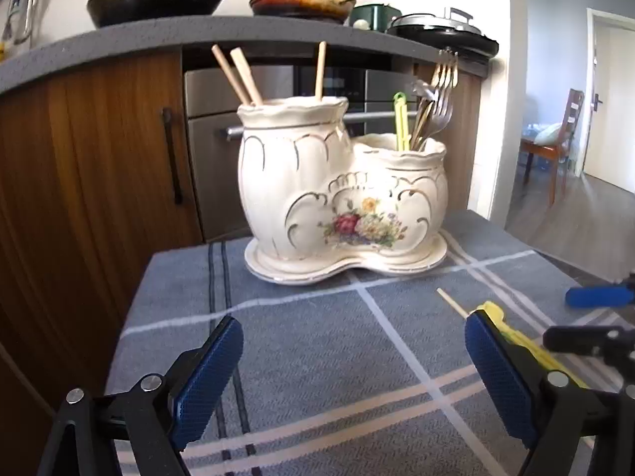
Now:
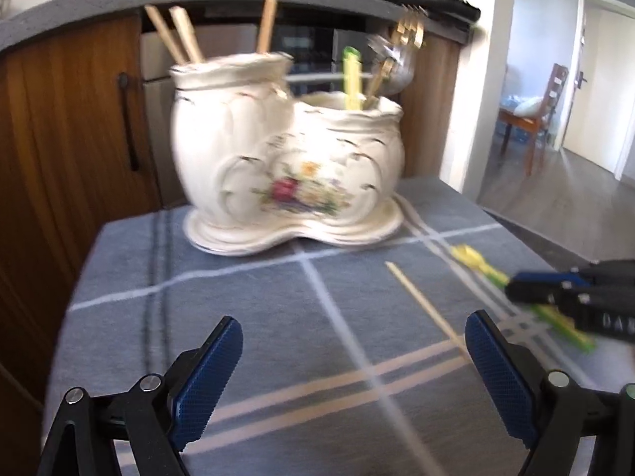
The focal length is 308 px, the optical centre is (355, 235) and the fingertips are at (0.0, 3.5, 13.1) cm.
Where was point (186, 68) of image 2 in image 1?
[251, 108]
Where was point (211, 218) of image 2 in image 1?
[275, 250]
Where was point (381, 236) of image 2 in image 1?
[430, 265]
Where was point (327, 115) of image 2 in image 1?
[385, 156]
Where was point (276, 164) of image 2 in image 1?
[340, 200]
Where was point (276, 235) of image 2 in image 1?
[336, 266]
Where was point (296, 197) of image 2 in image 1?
[357, 231]
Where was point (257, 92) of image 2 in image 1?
[321, 134]
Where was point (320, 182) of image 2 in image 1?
[380, 217]
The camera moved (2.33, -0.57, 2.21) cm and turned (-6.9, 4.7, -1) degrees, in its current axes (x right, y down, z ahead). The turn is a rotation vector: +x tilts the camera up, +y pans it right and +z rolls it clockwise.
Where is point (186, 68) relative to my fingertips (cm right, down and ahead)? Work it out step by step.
Match in image 1: (251, 108)
Lens distortion: too large to triangulate
Depth ≈ 15.1 cm
Right of the camera ≈ -10.6 cm
Down from the camera ≈ -10.5 cm
From the fingertips = (right, down, depth) - fingertips = (-10.6, -10.5, 15.1) - (0.0, 3.5, 13.1) = (-10.6, -14.0, 2.0) cm
Between the fingers? no
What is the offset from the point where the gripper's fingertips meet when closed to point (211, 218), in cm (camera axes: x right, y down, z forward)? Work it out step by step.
Match in image 1: (275, 250)
Lens distortion: too large to triangulate
Depth ≈ 21.2 cm
Right of the camera ≈ -10.7 cm
Down from the camera ≈ -1.2 cm
From the fingertips = (right, down, depth) - fingertips = (-10.7, -1.2, 21.2) - (0.0, 3.5, 13.1) = (-10.7, -4.7, 8.1) cm
Between the fingers? no
